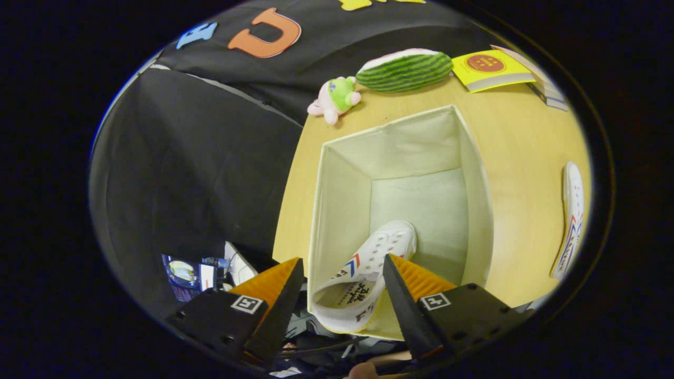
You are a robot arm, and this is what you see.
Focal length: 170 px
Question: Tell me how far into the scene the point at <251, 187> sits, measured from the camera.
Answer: 91.1 centimetres.

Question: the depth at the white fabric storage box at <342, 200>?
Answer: 25.7 centimetres.

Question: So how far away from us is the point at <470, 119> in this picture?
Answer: 25.9 centimetres.

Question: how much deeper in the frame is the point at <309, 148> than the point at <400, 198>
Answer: 26.0 centimetres.

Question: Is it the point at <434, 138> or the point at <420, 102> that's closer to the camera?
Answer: The point at <434, 138>.

